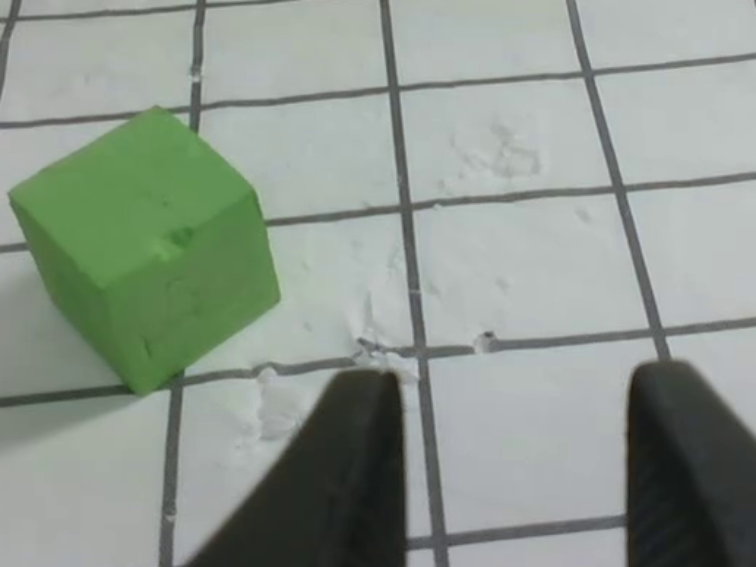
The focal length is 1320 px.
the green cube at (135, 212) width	4.5 centimetres
